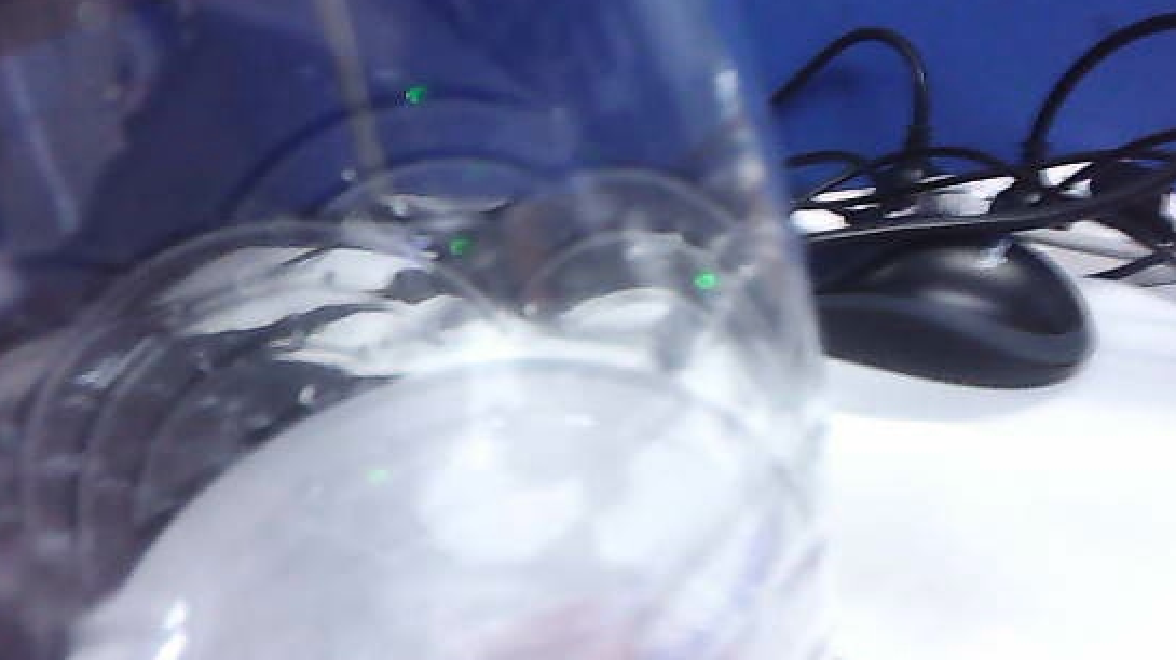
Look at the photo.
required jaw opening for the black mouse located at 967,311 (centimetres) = 4.2
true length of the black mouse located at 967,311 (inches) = 3.0
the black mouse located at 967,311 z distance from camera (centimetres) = 28.0
